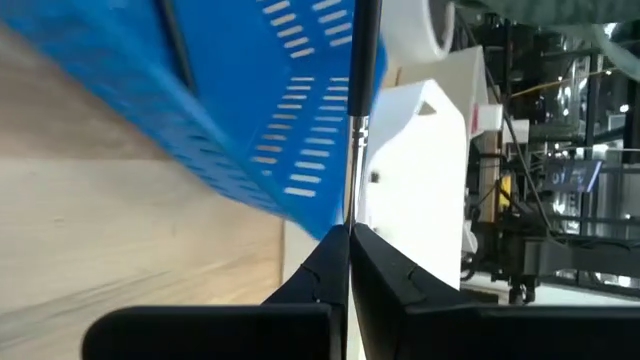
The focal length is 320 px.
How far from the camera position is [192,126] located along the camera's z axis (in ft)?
0.280

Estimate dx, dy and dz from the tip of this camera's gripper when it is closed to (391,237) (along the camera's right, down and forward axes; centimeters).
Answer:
(5.2, 3.0, 18.1)

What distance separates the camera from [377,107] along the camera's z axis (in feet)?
0.545

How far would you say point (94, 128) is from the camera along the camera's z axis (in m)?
0.108

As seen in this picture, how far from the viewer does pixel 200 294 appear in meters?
0.147

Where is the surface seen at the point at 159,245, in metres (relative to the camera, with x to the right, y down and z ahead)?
(-0.066, 0.025, 0.130)

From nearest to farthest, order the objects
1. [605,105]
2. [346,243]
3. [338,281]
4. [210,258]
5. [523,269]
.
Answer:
[338,281]
[346,243]
[210,258]
[523,269]
[605,105]

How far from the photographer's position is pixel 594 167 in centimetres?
265.8

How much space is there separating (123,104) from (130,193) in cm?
3.5

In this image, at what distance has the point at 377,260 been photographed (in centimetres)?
7.8

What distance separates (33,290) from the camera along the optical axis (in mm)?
96

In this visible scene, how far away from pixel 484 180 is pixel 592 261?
1.323 metres

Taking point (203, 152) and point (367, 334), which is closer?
point (367, 334)

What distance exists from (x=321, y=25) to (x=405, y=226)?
18.3 centimetres

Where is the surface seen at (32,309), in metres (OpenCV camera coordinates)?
(-0.087, 0.038, 0.096)

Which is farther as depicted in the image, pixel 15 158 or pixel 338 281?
pixel 15 158

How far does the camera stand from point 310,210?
5.33 inches

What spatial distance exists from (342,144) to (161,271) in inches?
3.69

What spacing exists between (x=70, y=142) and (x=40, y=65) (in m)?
0.023

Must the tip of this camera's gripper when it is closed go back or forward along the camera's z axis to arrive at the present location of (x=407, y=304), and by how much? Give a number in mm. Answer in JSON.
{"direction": "back", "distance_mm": 51}

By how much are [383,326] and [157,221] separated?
0.100 meters

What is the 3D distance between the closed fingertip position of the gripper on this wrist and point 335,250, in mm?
26

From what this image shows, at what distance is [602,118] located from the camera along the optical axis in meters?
2.869

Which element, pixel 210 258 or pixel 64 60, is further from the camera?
pixel 210 258

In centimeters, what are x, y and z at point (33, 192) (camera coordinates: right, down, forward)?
(-8.6, 0.3, 9.5)

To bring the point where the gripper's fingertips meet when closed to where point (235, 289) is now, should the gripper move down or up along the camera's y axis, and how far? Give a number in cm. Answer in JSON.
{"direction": "down", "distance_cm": 3.6}

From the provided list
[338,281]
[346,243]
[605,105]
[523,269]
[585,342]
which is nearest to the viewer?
[585,342]
